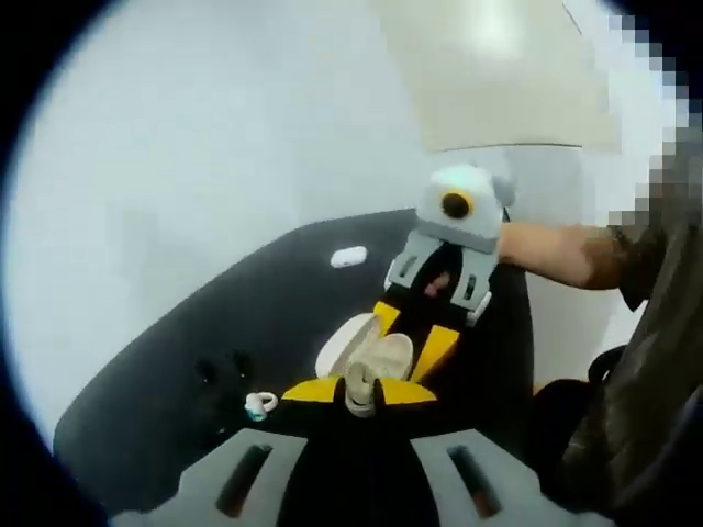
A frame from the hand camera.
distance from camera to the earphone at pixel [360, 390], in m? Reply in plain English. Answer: Along the camera's viewing axis, the earphone at pixel [360, 390] is 0.12m out.
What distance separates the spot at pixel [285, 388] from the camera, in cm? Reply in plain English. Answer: The camera sees the spot at pixel [285, 388] at a depth of 18cm.
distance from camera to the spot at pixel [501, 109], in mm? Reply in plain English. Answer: The camera is separated from the spot at pixel [501, 109] by 392mm.
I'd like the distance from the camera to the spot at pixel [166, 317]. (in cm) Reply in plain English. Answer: Looking through the camera, the spot at pixel [166, 317] is about 41cm away.
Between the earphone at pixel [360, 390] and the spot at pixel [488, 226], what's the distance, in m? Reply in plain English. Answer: The distance from the earphone at pixel [360, 390] to the spot at pixel [488, 226] is 0.16m.
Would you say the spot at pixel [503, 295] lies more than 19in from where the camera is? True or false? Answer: False
